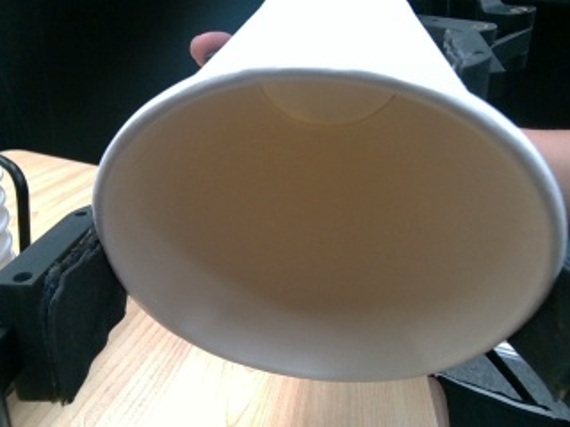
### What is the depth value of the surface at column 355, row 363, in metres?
approximately 0.096 metres

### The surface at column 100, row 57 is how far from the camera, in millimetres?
approximately 1113 millimetres

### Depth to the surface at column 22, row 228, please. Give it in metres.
approximately 0.220 metres

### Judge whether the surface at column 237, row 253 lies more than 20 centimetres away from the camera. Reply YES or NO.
NO

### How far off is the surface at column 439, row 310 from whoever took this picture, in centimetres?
approximately 9.1 centimetres

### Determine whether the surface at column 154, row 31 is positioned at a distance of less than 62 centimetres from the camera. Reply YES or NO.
NO

